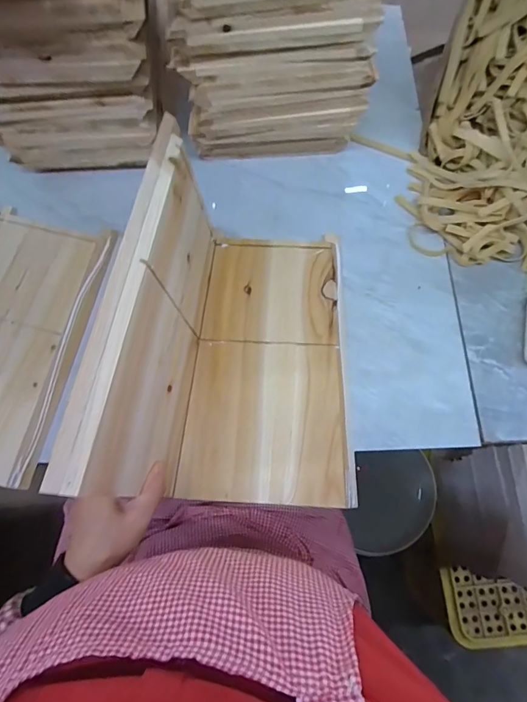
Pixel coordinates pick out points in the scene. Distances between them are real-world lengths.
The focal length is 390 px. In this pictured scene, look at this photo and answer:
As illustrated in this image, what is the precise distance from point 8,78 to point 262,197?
34.0cm

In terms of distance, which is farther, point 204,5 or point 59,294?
point 59,294

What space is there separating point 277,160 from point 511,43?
1.154 feet

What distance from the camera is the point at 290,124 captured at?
54.3cm

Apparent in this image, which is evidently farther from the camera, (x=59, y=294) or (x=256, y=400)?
(x=59, y=294)

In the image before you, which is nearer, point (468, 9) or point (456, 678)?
point (468, 9)

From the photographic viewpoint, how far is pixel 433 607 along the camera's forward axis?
990 millimetres

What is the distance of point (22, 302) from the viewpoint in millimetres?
555

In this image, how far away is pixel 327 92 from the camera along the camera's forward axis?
1.676ft

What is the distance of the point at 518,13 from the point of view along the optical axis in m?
0.513

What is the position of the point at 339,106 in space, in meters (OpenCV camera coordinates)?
(0.103, -0.332, 0.530)

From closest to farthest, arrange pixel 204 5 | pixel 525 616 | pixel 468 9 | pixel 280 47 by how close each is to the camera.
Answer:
pixel 204 5, pixel 280 47, pixel 468 9, pixel 525 616

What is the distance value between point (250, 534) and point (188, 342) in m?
0.287

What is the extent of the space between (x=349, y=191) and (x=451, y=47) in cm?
22.4

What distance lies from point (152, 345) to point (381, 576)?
3.262 feet

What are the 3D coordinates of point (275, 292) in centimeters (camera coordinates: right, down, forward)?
(1.7, -8.1, 54.1)

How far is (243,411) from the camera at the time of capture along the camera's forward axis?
0.496 metres

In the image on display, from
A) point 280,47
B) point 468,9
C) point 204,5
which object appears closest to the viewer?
point 204,5

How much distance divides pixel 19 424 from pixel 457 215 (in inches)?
25.81

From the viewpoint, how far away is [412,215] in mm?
584

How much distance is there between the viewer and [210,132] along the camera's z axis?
0.553 meters

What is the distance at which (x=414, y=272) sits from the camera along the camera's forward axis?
1.853 ft

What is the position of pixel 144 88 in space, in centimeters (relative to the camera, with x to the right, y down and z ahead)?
(-15.3, -33.9, 50.9)
